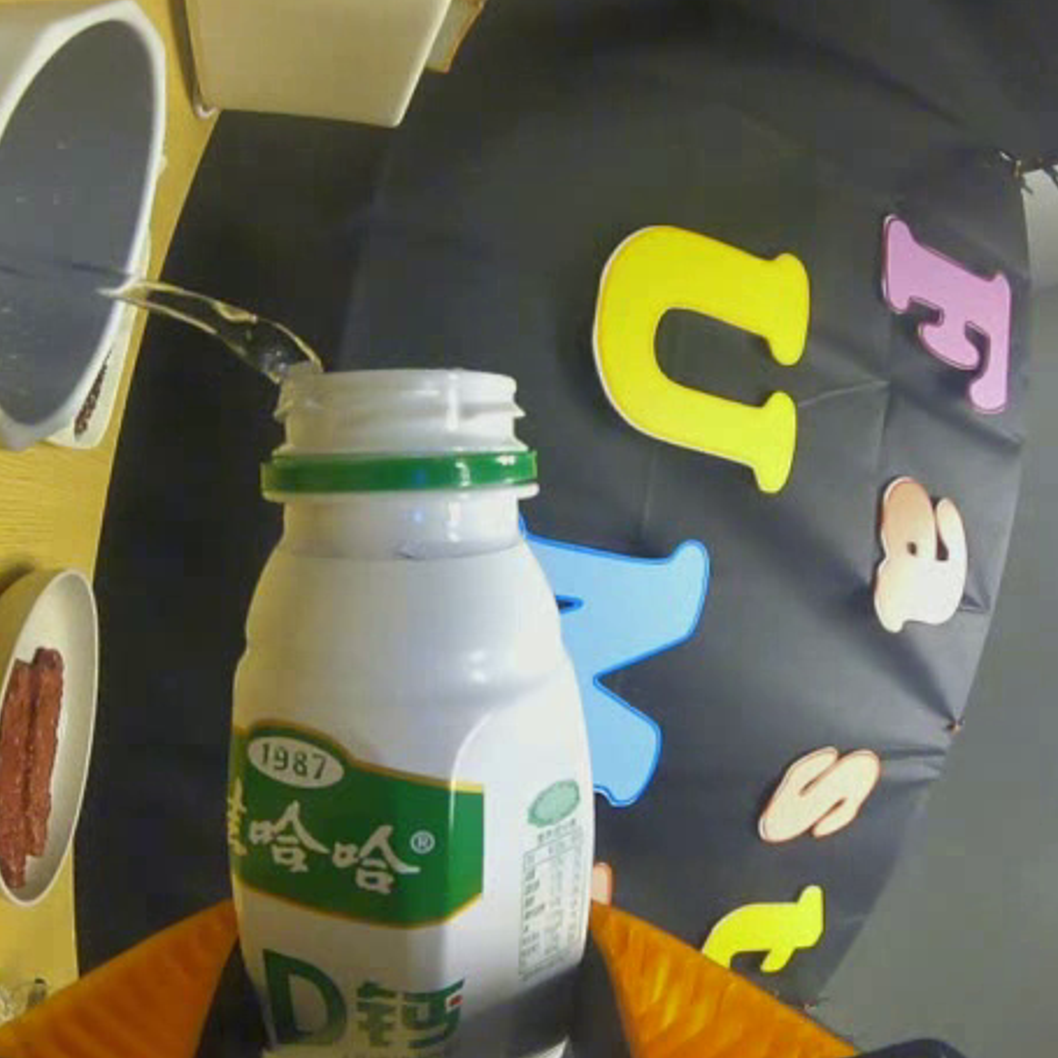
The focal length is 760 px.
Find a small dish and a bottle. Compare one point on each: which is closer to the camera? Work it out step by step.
Small dish: pixel (8, 642), depth ≈ 31.1 cm
Bottle: pixel (412, 770), depth ≈ 9.1 cm
Depths: 9.1 < 31.1
Closer: bottle
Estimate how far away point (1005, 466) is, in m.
1.084
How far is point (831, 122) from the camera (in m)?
0.861
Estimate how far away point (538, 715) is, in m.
0.098
